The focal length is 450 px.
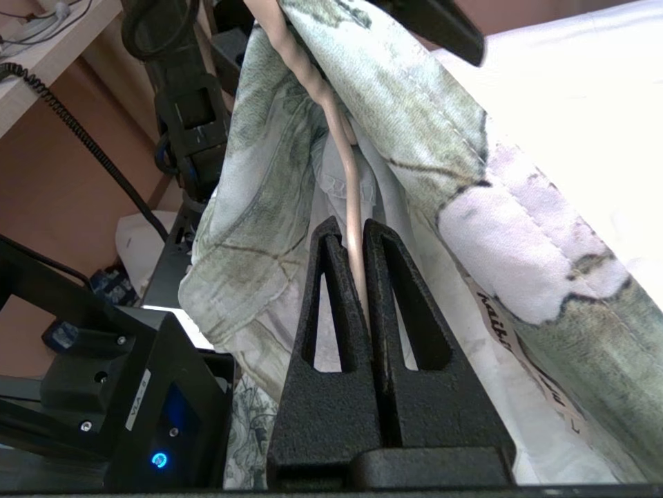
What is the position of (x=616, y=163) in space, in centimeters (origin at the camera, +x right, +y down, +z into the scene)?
(31.0, -9.3, 48.5)

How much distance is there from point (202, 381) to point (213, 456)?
0.095 metres

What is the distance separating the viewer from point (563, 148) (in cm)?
52.7

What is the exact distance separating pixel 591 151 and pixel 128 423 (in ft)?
1.754

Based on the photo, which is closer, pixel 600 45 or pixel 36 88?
pixel 600 45

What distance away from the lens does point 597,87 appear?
0.568m

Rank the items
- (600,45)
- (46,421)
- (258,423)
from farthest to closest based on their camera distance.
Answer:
(600,45) > (258,423) > (46,421)

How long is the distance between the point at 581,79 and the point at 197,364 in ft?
1.936

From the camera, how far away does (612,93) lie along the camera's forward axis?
0.552 m

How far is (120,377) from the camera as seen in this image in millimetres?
285

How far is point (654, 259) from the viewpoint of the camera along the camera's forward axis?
395mm

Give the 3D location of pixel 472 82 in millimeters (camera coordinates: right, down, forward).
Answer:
(211, -250, 669)

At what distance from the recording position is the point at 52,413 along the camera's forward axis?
276 mm

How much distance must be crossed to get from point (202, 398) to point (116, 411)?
0.502 ft

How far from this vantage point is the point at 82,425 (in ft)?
0.888

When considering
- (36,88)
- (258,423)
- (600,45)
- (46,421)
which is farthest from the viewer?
(36,88)

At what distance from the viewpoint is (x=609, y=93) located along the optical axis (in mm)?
554

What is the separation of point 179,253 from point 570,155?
52.3cm

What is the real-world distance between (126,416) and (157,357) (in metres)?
0.048

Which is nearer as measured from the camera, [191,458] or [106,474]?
[106,474]

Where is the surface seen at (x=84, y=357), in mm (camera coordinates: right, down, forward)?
(-166, 73, 293)

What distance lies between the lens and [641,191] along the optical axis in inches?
17.69
